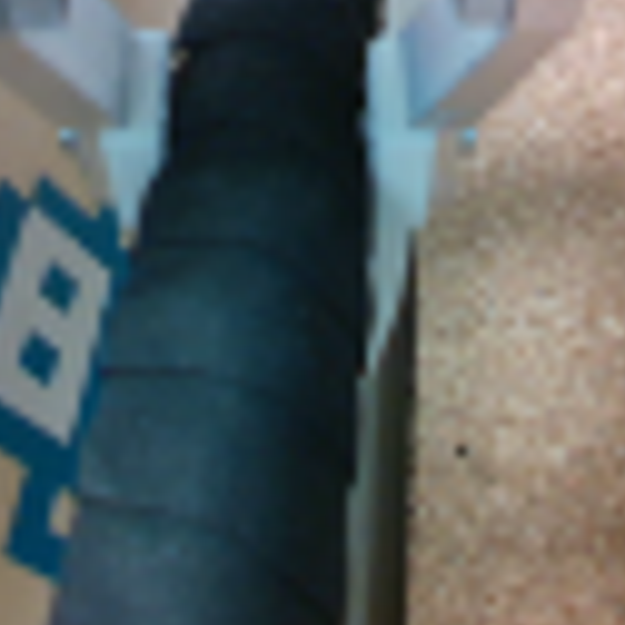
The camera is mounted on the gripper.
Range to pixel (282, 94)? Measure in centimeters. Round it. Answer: 15 cm
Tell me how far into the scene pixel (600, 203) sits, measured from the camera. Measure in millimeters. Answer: 293 mm
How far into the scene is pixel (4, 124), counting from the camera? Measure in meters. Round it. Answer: 0.37 m
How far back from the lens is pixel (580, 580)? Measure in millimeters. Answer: 240 mm
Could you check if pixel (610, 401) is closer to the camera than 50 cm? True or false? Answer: true
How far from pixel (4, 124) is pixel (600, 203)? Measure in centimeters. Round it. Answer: 21 cm
